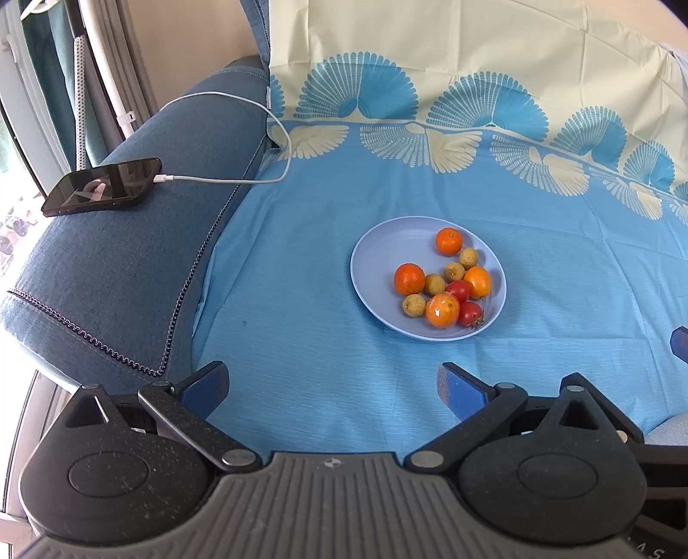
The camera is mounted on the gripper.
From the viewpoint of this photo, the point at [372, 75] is 541 millimetres away.
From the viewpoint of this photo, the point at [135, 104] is 692 millimetres away.
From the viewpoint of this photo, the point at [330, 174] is 529 millimetres away.
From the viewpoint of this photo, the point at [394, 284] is 365 millimetres away.
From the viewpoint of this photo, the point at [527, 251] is 411 millimetres away.
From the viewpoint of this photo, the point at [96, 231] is 247 millimetres away.
